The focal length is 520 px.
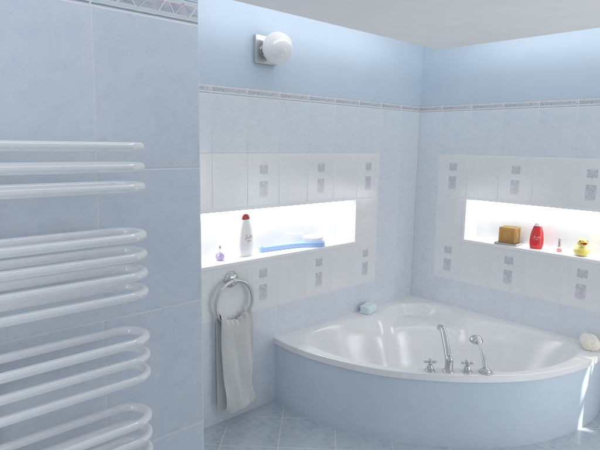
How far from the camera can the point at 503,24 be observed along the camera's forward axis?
113 inches

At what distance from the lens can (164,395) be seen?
1.28 meters

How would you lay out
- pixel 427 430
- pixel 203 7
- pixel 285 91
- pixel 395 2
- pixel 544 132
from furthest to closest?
1. pixel 544 132
2. pixel 285 91
3. pixel 427 430
4. pixel 203 7
5. pixel 395 2

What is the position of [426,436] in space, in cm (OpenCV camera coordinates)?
(73, 123, 302)

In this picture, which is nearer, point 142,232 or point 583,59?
point 142,232

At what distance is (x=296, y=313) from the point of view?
3.59 meters

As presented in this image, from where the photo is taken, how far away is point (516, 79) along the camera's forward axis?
367cm

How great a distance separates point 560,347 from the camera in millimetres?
3506

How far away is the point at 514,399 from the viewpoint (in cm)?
299

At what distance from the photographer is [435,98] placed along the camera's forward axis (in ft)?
13.7

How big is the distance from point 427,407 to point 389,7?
2187mm

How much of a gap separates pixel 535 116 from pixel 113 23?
3.24 m

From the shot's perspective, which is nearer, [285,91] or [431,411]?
[431,411]

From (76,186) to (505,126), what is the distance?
11.3 ft

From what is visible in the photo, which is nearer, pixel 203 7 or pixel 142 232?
pixel 142 232

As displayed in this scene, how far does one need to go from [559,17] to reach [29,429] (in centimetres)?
291

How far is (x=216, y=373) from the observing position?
318cm

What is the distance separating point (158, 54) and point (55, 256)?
0.49m

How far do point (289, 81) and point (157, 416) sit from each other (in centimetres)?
245

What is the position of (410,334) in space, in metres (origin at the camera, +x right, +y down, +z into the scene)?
(0.84, 0.84, 3.96)

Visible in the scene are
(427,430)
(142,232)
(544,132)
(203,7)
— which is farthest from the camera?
(544,132)

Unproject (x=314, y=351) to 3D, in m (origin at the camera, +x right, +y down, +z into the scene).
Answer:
(0.09, 0.79, 3.25)

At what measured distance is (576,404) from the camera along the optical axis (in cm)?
318
